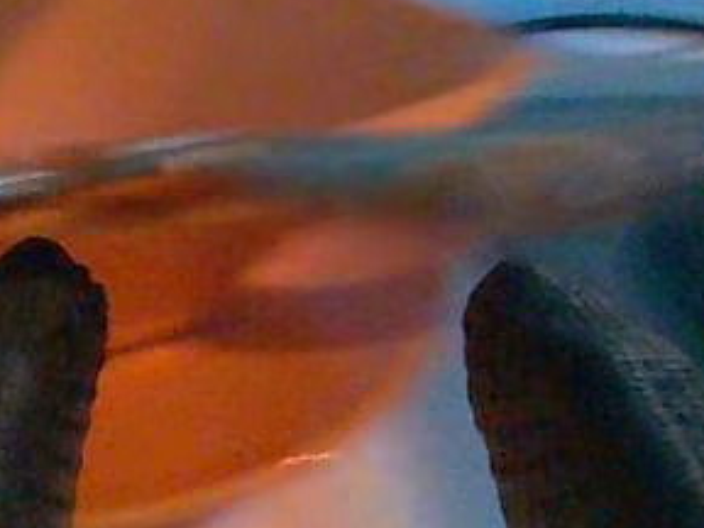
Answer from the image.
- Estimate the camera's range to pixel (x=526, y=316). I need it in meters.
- 0.091 m
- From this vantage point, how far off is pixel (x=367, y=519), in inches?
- 6.7 in
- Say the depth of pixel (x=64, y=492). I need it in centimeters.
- 7.8 cm
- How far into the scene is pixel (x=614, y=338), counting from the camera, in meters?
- 0.082 m
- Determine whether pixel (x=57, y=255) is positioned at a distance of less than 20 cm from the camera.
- yes
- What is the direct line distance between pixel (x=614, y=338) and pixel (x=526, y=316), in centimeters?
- 1.0 cm
